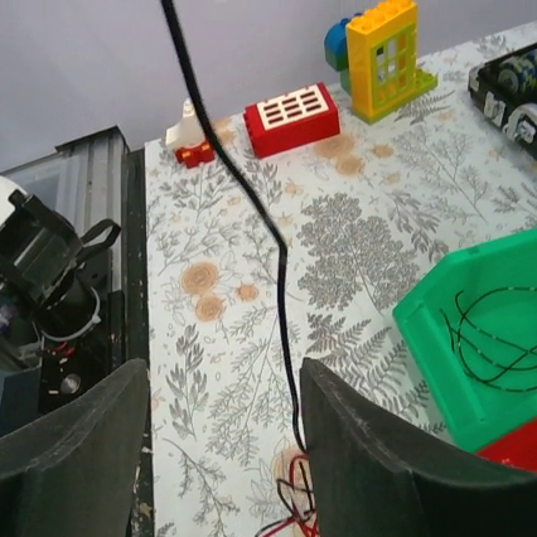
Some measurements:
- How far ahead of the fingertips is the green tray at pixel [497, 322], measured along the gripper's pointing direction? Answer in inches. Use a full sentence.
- The approach depth from the fingertips to the green tray at pixel [497, 322] is about 6.2 inches.
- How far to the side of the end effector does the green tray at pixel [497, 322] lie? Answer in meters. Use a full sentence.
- Laterally, the green tray at pixel [497, 322] lies away from the gripper tips by 0.210 meters to the right.
